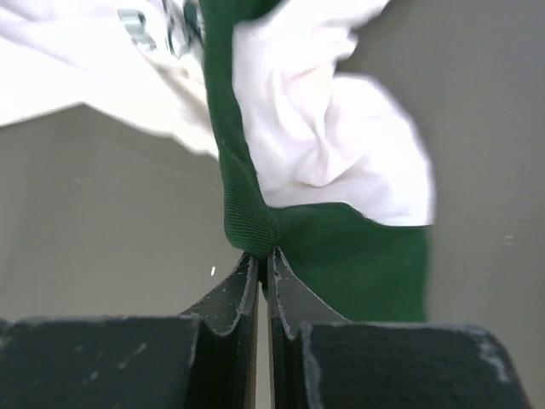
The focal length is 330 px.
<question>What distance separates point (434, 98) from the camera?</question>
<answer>0.274 m</answer>
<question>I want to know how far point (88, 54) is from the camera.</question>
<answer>0.274 m</answer>
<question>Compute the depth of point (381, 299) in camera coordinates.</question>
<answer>0.265 m</answer>
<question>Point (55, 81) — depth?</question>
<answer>0.282 m</answer>
